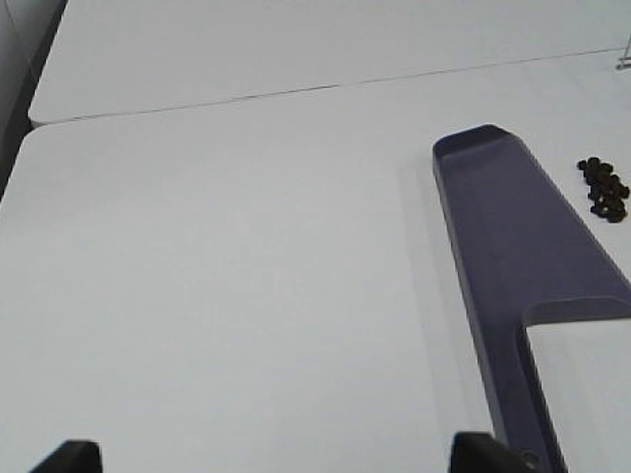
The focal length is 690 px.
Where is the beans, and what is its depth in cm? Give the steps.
Pixel: (605, 189)
Edge pixels: (587, 195), (623, 184)
Span in the image = sqrt((623 - 587)^2 + (195 - 184)^2) = 38 px
True span: about 3.0 cm
Depth = focal length * true span / span in the image = 690 * 3.0 / 38 = 54.5 cm
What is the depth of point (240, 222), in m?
0.57
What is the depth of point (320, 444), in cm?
41.6
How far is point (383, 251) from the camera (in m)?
0.53
